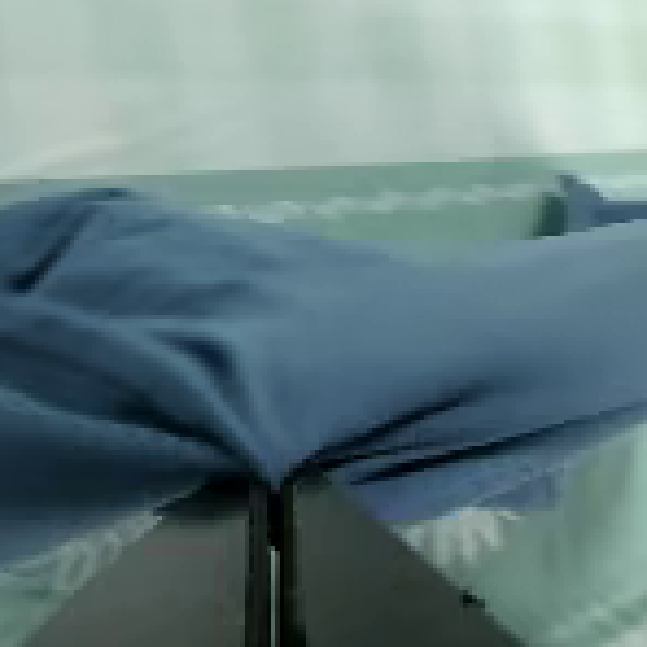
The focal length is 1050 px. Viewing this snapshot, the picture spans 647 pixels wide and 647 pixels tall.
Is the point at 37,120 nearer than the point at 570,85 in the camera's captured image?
Yes

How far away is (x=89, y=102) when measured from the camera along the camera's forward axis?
39.2 cm

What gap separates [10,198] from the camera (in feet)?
1.200

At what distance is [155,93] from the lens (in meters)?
0.411

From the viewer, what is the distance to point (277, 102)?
450 millimetres

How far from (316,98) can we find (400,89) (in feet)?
0.175

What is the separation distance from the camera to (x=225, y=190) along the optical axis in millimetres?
426

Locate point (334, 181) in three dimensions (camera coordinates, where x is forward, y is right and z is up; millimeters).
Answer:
(464, 5, 63)

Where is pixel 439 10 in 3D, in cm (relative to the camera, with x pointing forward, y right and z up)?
(52.0, 5.7, 15.4)

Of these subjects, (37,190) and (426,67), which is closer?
(37,190)

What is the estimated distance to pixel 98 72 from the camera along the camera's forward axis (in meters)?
0.397

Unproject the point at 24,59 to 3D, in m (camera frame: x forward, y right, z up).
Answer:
(0.378, -0.109, 0.096)

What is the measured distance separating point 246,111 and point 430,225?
0.360ft

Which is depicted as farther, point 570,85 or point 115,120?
point 570,85

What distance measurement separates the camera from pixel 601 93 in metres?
0.598

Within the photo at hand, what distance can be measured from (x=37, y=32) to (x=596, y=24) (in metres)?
0.347

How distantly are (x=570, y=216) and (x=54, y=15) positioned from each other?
0.954 ft

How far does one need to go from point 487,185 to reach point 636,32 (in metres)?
0.176

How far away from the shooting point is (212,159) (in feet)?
1.390

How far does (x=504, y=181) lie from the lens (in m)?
0.537

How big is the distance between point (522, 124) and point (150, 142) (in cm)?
22.8
